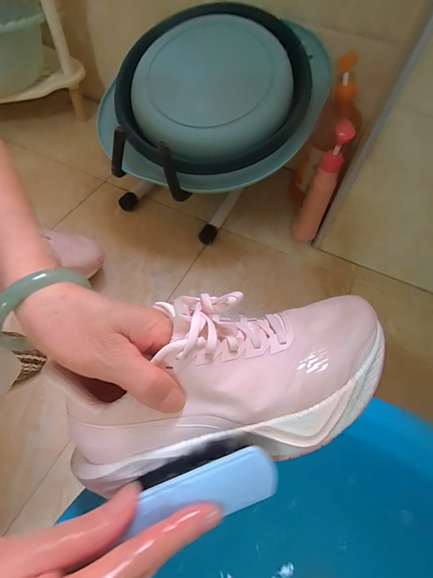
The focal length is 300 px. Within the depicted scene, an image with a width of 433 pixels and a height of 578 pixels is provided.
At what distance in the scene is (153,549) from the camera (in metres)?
0.15

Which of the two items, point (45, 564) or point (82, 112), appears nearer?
point (45, 564)

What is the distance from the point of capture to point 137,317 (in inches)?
7.46

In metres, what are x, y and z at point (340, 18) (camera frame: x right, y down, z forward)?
(0.256, -0.560, 0.618)

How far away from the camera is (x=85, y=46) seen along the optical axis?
2.520 ft

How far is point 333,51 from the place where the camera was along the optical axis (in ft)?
1.99

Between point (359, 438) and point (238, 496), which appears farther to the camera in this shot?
point (359, 438)

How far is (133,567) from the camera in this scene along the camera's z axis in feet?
0.48

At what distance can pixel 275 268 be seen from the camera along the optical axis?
59.6 centimetres

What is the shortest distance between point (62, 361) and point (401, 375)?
0.52 meters

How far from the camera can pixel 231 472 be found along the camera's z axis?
17.8cm

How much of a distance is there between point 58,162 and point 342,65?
649 millimetres

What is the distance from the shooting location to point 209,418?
0.645 ft

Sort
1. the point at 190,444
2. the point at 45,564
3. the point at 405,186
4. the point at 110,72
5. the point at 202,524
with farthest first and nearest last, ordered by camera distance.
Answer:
the point at 110,72
the point at 405,186
the point at 190,444
the point at 202,524
the point at 45,564

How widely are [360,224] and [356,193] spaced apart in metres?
0.07

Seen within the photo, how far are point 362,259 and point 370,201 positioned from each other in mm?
134

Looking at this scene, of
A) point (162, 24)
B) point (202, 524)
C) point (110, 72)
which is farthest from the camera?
point (110, 72)

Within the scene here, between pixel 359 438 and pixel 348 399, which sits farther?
pixel 359 438

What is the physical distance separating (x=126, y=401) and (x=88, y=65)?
0.94 m

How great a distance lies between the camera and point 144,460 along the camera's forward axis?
193 millimetres

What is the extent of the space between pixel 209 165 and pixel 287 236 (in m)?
0.25

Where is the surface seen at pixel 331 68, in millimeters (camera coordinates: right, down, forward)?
(207, -396, 538)

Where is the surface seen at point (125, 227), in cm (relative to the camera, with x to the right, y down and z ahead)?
(-19.1, -12.9, 62.4)
